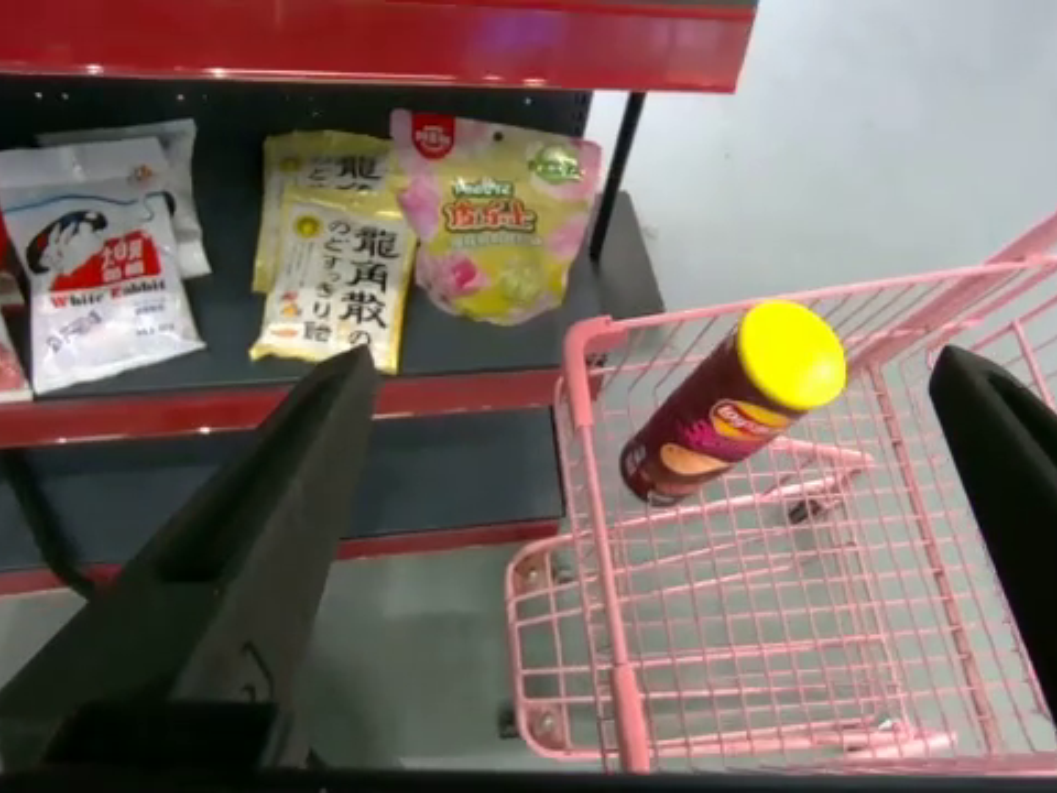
The real width of the yellow lid is roughly 6.9cm.
Comparing the yellow lid with the pink cart, the nearer to the camera is the yellow lid.
